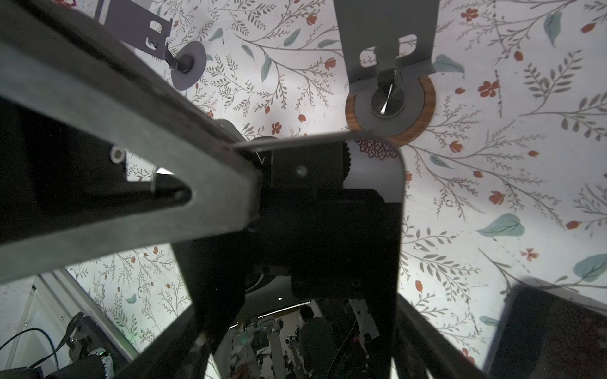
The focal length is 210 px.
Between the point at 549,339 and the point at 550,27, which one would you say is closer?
the point at 549,339

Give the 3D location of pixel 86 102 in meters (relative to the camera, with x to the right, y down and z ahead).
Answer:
(-0.041, -0.015, 0.041)

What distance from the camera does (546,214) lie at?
182 mm

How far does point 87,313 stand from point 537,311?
2.067 feet

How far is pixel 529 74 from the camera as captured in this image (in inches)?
7.81

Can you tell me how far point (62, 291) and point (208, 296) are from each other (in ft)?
1.932

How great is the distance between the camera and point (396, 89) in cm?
22.7

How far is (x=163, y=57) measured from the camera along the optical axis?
12.70 inches

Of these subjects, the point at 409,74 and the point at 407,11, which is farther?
the point at 409,74

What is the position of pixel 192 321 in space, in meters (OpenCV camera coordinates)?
(-0.039, 0.046, 0.075)

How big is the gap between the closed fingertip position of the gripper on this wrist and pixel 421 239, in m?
0.169

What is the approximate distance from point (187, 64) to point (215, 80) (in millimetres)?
70

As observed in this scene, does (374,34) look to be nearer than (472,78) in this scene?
Yes

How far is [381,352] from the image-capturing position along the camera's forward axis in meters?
0.084

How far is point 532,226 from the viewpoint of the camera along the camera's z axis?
0.603 feet

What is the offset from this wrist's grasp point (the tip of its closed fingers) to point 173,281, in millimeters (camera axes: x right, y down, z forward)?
(-197, 91, 232)

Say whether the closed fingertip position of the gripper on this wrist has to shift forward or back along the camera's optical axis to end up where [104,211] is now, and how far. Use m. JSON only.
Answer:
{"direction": "back", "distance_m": 0.041}

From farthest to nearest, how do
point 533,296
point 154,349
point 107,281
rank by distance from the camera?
1. point 107,281
2. point 533,296
3. point 154,349

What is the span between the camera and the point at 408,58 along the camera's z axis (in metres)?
0.174

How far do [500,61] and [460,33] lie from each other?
0.161 feet

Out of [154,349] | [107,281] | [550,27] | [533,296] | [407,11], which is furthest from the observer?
[107,281]

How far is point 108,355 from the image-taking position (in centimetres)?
33.8

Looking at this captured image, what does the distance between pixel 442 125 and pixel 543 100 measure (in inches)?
3.16

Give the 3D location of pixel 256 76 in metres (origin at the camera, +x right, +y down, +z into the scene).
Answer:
(-0.068, -0.151, 0.318)

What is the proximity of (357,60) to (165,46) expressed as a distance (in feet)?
1.026

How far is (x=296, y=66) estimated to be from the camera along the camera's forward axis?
29.4cm

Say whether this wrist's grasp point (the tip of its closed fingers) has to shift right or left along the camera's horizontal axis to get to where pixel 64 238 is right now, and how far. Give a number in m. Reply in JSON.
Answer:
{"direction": "left", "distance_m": 0.054}
